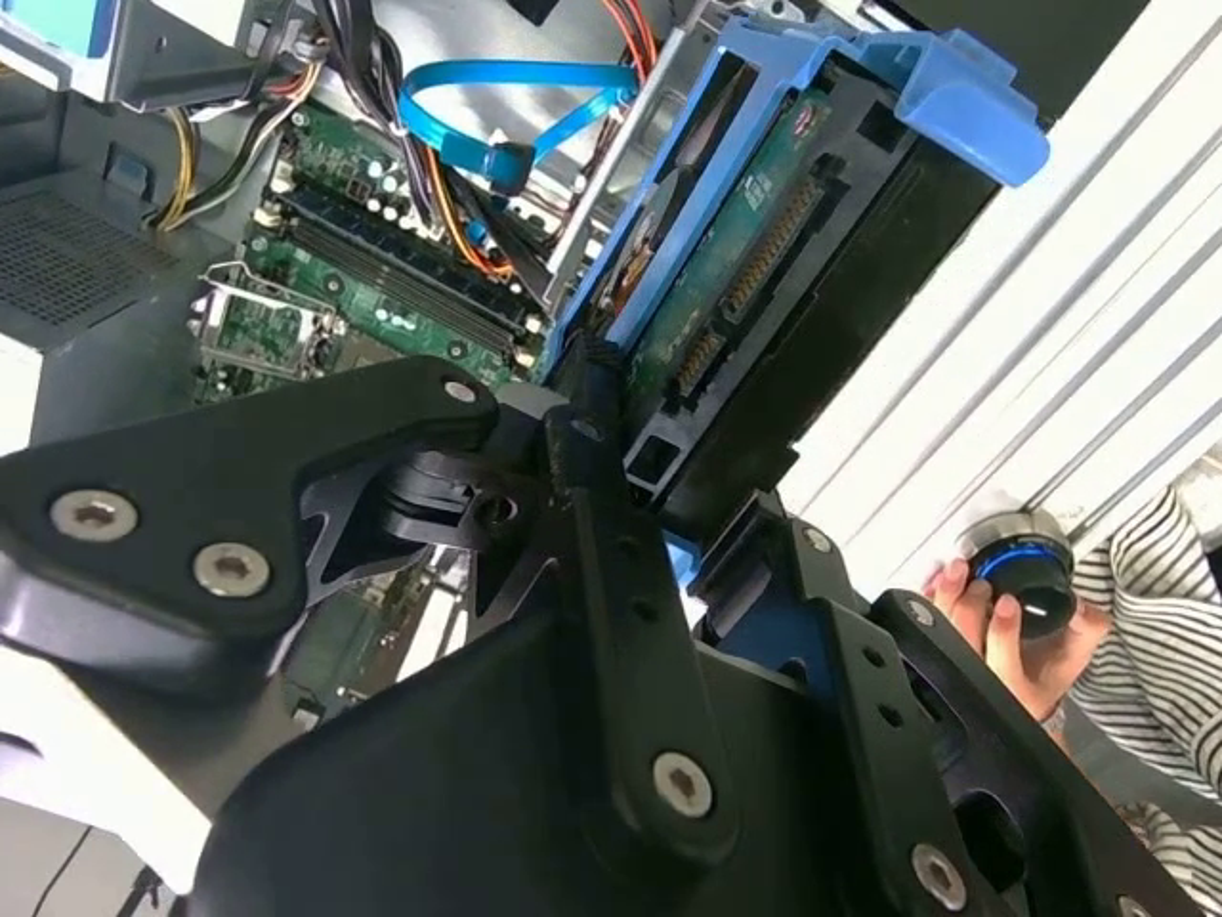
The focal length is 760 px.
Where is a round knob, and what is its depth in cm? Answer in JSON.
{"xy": [1016, 562], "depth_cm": 45.6}
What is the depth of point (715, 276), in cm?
12.8
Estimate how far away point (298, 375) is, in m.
0.44
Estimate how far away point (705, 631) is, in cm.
12.5
